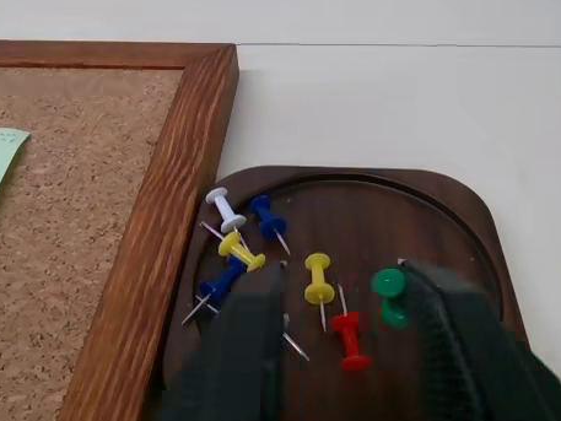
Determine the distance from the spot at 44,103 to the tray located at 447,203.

Between the spot at 44,103 and the tray located at 447,203, the distance is 152 millimetres.

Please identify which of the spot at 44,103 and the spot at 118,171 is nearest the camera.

The spot at 44,103 and the spot at 118,171 differ in depth, and the closer of them is the spot at 118,171.

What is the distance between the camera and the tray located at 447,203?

Along the camera's viewing axis, the tray located at 447,203 is 158 millimetres out.

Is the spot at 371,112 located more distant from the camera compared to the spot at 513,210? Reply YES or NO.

YES

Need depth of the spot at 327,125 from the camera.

The distance between the lens and the spot at 327,125 is 192 millimetres.

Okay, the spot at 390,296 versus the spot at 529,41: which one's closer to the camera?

Of the spot at 390,296 and the spot at 529,41, the shallower in depth is the spot at 390,296.

